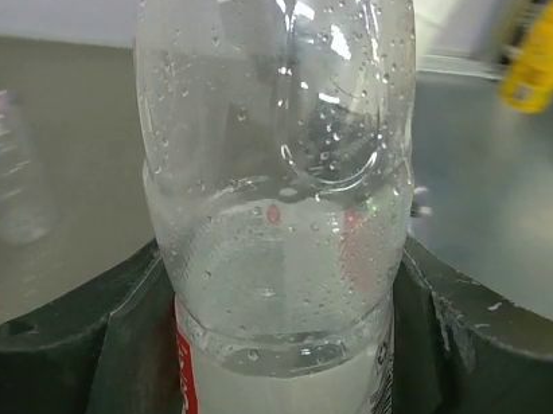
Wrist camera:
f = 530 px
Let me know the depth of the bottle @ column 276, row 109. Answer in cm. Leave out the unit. 8.5
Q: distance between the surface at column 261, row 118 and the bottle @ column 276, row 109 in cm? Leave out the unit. 0.3
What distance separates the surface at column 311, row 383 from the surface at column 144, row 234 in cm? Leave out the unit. 51.5
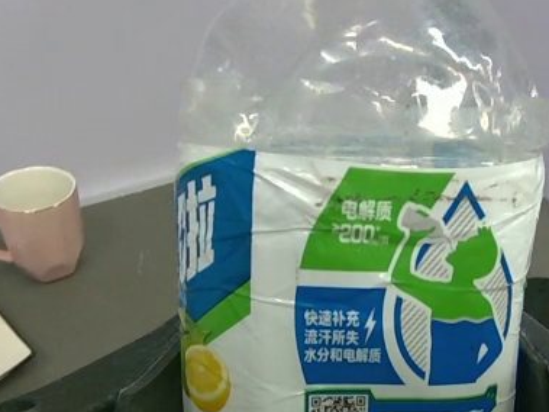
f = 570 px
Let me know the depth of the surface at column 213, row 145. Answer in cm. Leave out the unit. 8.4
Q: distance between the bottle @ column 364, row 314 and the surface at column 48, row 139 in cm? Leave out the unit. 75.3
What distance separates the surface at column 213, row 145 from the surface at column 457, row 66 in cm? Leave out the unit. 3.9
